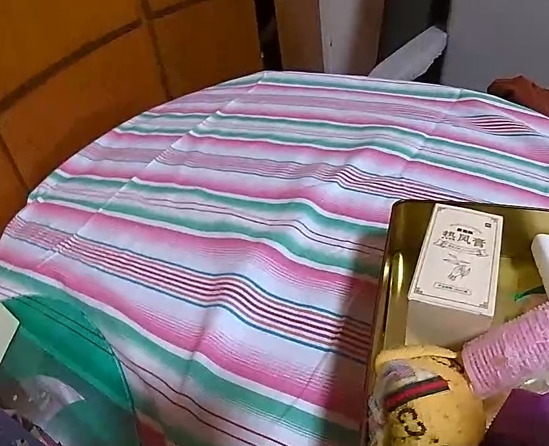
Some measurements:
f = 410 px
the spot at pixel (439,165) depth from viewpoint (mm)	405
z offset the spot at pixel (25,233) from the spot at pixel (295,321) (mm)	215
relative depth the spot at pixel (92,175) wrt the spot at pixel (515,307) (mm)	313
